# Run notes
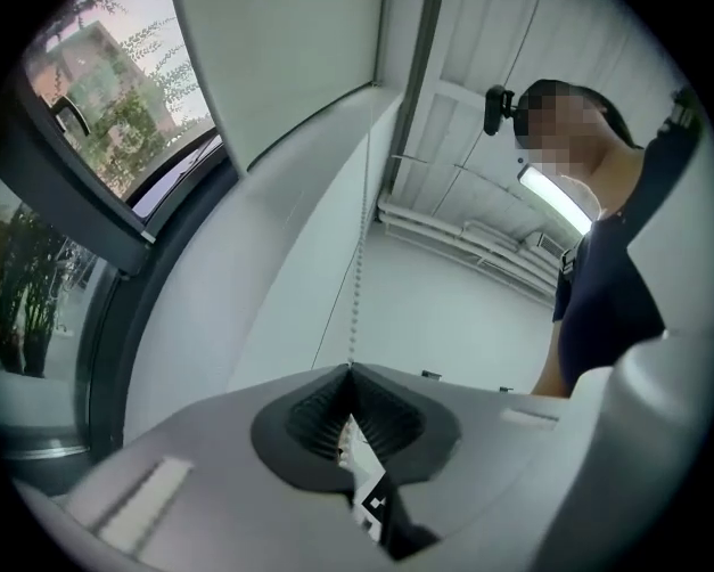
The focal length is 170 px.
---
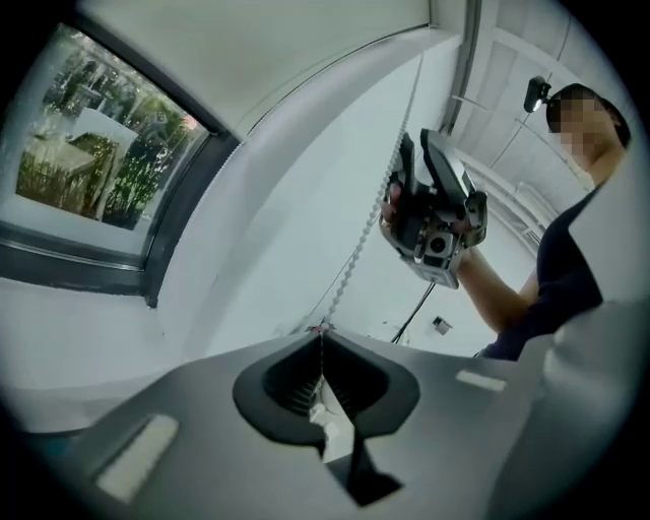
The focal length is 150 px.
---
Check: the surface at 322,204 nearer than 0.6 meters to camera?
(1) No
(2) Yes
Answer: (2)
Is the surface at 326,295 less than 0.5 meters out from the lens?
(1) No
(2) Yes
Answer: (1)
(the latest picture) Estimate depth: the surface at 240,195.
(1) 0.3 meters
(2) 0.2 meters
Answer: (1)
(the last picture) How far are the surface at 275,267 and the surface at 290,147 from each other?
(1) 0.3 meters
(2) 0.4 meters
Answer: (1)
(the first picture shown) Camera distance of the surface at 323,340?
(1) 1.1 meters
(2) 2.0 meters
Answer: (1)
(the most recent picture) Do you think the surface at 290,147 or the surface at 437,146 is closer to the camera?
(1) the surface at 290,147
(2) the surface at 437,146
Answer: (2)
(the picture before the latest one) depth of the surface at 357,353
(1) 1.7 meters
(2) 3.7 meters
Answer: (1)
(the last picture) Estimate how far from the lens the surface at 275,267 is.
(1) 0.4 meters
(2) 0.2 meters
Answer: (1)
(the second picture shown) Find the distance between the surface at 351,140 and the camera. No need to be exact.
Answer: 0.3 meters
